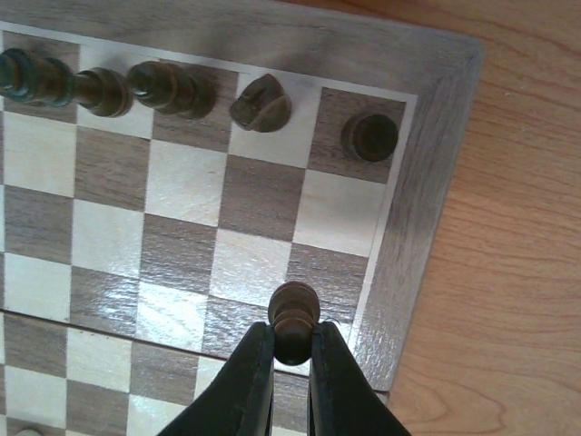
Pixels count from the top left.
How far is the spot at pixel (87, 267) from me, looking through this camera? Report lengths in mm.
About 151 millimetres.
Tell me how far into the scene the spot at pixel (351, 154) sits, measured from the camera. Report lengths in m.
About 0.131 metres.
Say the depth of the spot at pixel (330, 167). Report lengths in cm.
About 13.4 centimetres.
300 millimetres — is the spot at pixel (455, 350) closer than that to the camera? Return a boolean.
True
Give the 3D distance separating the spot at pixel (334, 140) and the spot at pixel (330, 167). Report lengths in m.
About 0.010 metres.
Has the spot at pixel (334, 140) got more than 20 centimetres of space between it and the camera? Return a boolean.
False
